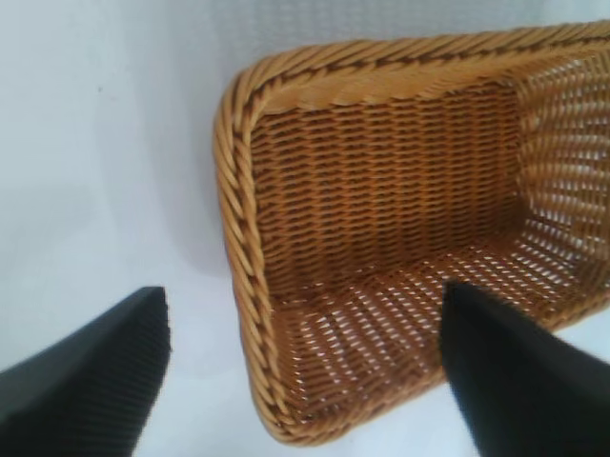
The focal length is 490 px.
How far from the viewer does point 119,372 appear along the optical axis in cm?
9.5

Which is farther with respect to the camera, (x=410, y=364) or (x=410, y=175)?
(x=410, y=175)

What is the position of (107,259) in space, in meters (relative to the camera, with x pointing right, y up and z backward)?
(-0.112, -0.024, -0.272)

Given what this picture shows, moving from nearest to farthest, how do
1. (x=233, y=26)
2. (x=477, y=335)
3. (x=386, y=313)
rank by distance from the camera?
(x=477, y=335), (x=233, y=26), (x=386, y=313)

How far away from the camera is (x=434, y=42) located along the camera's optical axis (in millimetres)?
218

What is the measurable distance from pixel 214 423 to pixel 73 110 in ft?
0.714

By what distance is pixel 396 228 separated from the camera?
0.341 metres

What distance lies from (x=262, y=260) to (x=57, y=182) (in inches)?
4.84

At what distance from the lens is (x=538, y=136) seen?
360mm

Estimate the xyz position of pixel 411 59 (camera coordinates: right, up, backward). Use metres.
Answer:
(0.043, 0.068, -0.214)

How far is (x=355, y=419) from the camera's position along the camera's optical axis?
25.1cm

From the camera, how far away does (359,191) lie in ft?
1.040

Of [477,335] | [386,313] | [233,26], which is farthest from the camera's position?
[386,313]

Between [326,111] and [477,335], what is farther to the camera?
[326,111]

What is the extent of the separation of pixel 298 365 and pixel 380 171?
133 mm

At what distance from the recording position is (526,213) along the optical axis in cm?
38.7

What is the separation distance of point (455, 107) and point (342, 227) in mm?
112

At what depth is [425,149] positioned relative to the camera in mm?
334

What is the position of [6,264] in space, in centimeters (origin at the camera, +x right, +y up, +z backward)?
(-15.4, -2.4, -25.0)

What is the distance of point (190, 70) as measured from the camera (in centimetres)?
26.7

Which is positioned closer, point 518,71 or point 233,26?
point 233,26

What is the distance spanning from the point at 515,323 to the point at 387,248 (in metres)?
0.246

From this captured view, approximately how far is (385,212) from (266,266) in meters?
0.089
